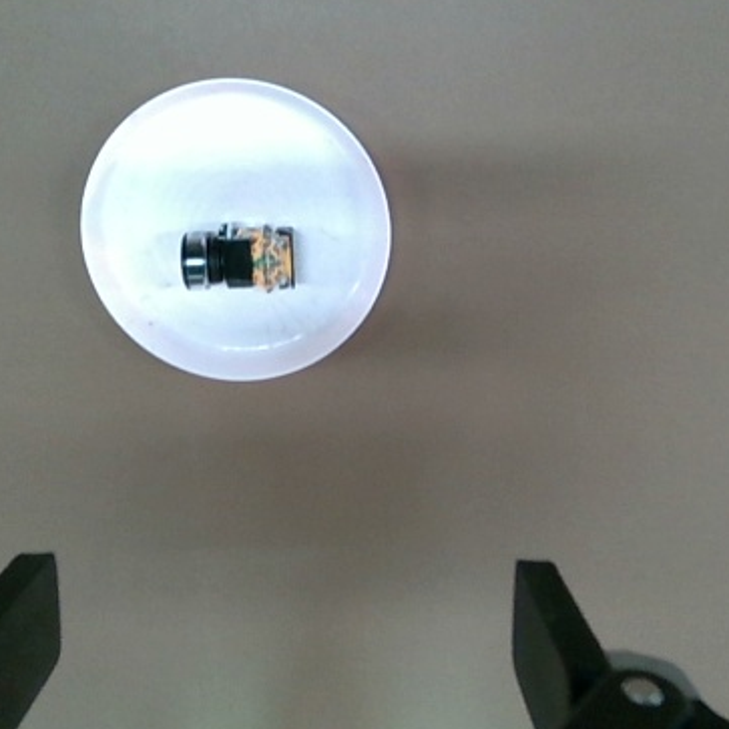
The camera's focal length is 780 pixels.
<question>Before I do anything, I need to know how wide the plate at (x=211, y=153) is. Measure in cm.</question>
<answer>About 18.4 centimeters.</answer>
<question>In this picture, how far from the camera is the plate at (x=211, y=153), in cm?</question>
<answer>About 46.5 centimeters.</answer>
